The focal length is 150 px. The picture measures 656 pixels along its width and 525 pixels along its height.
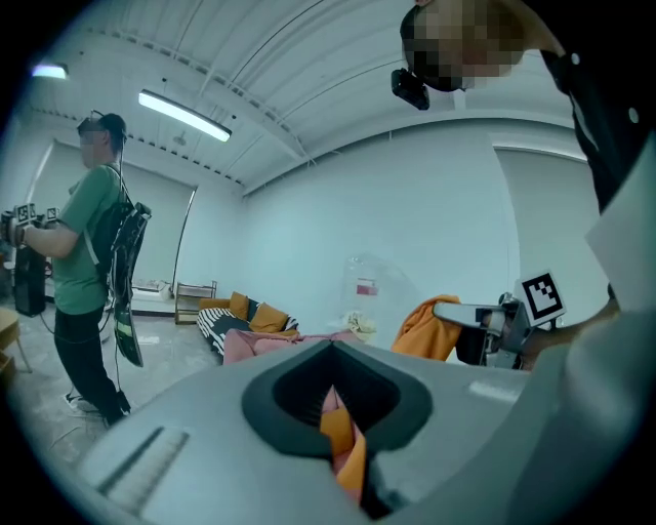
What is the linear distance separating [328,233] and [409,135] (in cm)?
131.7

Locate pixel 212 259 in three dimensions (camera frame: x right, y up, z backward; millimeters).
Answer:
(-2218, 88, -2523)

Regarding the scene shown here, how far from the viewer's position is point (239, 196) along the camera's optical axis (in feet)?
9.379

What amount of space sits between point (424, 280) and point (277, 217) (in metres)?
1.996

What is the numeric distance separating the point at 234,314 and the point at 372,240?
2.149 m

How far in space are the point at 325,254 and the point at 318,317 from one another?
61.7 centimetres

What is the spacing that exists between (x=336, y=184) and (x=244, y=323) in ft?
6.788

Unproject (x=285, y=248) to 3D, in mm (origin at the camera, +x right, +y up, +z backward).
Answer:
(-553, 200, -1888)

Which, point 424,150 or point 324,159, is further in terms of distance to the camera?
point 324,159

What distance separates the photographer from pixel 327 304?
55.56 inches

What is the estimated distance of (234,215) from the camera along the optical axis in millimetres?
2809

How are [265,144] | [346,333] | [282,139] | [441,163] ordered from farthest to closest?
[265,144], [282,139], [441,163], [346,333]

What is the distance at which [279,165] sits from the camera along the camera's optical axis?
218.2 centimetres

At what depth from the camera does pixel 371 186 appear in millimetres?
1343

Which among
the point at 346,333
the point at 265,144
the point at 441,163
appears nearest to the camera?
the point at 346,333

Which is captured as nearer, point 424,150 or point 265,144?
point 424,150

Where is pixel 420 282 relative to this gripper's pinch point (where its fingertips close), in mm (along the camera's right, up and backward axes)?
(640, -74, -889)

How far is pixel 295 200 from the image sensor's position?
1.954 meters

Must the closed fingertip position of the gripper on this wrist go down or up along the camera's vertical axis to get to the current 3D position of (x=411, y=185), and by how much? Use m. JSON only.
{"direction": "up", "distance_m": 0.724}

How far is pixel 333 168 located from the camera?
1660mm

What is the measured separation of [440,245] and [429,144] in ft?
3.239

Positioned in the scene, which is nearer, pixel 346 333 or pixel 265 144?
pixel 346 333

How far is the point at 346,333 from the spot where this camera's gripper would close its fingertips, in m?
0.741

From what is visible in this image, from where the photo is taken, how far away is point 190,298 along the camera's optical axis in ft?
6.963

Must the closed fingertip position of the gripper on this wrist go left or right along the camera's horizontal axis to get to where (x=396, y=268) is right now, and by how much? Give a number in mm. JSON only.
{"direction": "right", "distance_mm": 499}

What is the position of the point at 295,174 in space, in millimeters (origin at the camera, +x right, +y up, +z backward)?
(-503, 1341, -2082)

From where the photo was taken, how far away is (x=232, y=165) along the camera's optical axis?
217.4cm
